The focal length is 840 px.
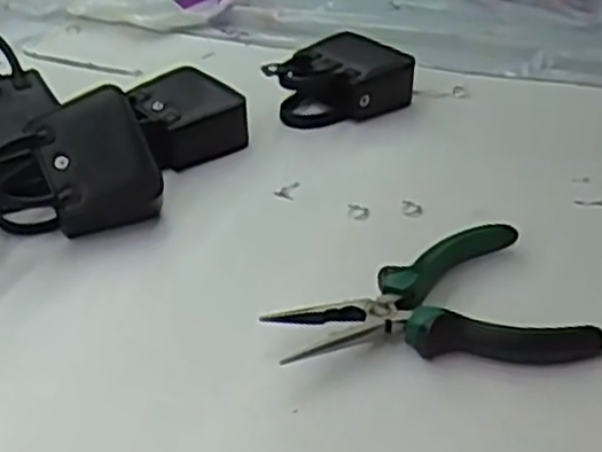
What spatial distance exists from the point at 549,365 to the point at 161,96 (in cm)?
31.1

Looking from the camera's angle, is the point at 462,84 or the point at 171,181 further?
the point at 462,84

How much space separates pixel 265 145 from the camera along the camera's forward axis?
0.56 m

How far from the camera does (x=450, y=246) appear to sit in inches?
17.99

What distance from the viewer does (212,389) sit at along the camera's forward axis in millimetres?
390

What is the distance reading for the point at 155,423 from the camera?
14.65 inches

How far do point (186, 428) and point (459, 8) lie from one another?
20.90 inches

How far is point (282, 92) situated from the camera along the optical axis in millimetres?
586

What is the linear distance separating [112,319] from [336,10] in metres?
0.44

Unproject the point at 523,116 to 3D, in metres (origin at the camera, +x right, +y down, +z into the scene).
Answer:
(0.157, -0.077, 0.600)

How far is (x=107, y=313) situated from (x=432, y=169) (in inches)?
8.87

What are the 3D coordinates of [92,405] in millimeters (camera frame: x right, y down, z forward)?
(-96, 82, 381)

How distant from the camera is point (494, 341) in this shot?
39.9cm

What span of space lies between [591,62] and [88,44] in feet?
1.39

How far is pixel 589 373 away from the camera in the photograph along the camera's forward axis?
0.40 m

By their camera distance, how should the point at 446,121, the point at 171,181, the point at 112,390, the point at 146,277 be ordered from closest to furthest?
the point at 112,390
the point at 146,277
the point at 171,181
the point at 446,121

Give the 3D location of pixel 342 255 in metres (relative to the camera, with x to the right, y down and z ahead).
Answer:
(0.024, 0.017, 0.497)

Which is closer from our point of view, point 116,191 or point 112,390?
point 112,390

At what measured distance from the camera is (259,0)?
2.610 feet

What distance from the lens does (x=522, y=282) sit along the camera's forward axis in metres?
0.47

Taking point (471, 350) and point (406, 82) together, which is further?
point (406, 82)

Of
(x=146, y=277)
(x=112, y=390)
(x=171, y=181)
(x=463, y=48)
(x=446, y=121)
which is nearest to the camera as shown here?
(x=112, y=390)

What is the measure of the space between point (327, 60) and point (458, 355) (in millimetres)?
274
